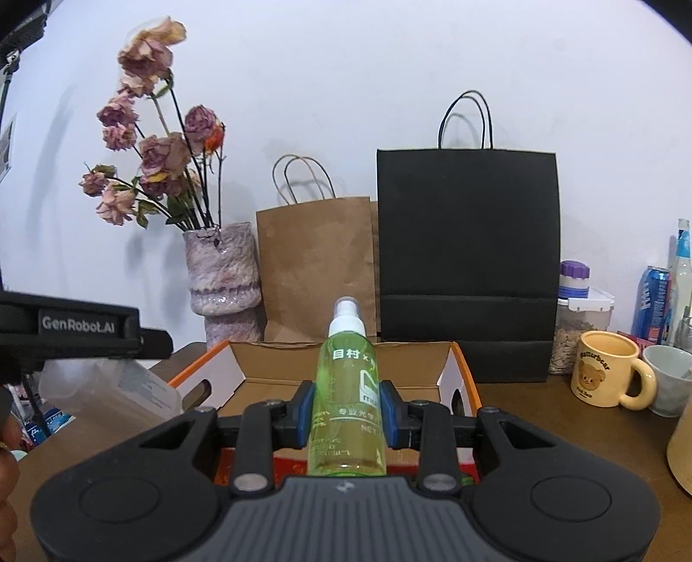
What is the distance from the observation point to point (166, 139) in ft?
1.17

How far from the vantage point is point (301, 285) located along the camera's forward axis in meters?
0.52

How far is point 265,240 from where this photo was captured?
21.16 inches

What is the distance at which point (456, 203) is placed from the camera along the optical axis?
15.17 inches

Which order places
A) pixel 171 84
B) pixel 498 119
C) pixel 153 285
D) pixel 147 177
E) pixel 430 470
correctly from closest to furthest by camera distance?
pixel 430 470
pixel 171 84
pixel 147 177
pixel 498 119
pixel 153 285

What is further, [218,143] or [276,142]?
[276,142]

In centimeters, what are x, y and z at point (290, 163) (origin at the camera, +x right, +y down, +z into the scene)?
(-10.2, -26.7, 52.8)

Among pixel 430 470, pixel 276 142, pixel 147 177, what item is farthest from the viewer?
pixel 276 142

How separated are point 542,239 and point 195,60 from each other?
2.540 ft

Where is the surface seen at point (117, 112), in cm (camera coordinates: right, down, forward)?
(-33.6, -29.2, 30.9)

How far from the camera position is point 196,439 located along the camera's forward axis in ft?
0.23

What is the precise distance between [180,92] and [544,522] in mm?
829

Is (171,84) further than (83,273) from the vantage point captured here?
No

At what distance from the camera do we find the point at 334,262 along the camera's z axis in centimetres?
49.5

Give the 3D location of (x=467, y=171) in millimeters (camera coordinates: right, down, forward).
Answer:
(156, -183, 371)

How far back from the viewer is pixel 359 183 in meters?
0.51

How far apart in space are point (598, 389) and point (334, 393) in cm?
39.0

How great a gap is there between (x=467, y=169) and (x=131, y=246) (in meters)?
0.78

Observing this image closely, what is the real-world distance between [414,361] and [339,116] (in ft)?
1.39

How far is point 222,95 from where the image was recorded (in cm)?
51.1

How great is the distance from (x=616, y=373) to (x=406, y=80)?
1.796ft

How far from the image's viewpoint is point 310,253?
19.87 inches

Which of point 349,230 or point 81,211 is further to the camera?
point 81,211
